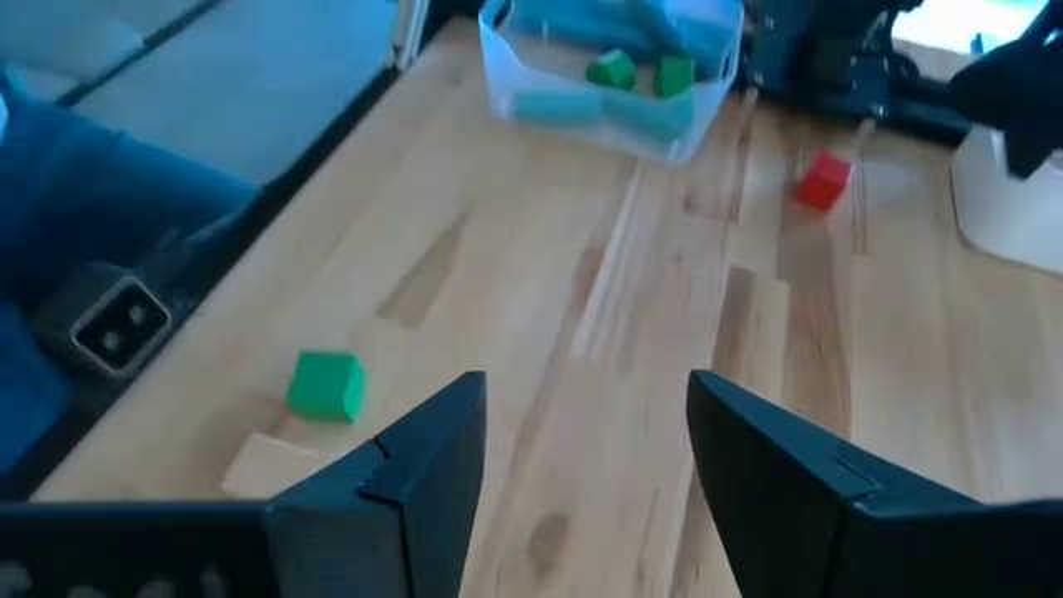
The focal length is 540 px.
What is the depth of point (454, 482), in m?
0.079
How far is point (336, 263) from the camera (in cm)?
36.2
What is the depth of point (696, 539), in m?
0.282
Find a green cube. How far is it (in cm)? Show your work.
Location: (326, 389)
Edge pixels: (291, 383), (364, 389)
Size in pixels = √((364 − 291)² + (389 − 383)²) = 73 px
Physical size ≈ 3.8 cm
Depth = focal length × physical size / size in pixels = 540 × 3.8 / 73 = 28.1 cm
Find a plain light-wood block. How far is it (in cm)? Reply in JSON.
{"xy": [274, 464], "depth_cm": 25.9}
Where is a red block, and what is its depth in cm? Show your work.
Location: (821, 188)
Edge pixels: (811, 204), (839, 157)
Size in pixels = √((839 − 811)² + (204 − 157)²) = 55 px
Physical size ≈ 4.1 cm
Depth = focal length × physical size / size in pixels = 540 × 4.1 / 55 = 40.3 cm
